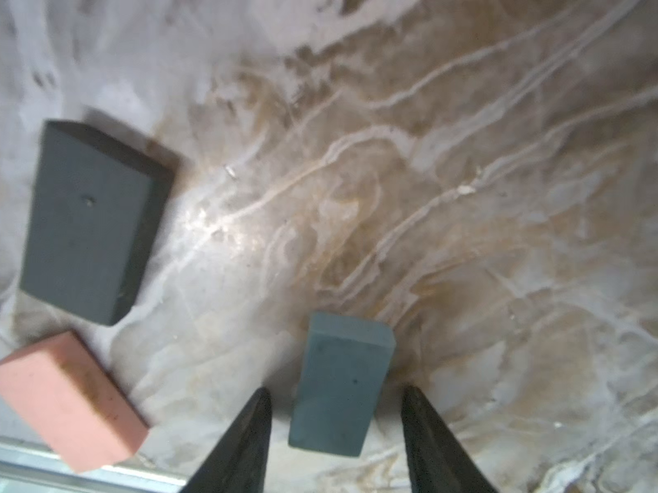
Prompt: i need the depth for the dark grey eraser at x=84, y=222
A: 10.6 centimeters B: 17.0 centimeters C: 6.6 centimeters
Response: C

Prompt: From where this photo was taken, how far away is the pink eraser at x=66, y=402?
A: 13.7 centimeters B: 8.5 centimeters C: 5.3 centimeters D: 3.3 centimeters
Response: B

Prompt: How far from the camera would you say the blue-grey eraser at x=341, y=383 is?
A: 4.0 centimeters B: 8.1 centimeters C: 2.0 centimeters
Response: B

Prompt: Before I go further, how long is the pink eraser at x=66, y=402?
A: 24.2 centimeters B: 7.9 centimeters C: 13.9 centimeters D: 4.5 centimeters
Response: D

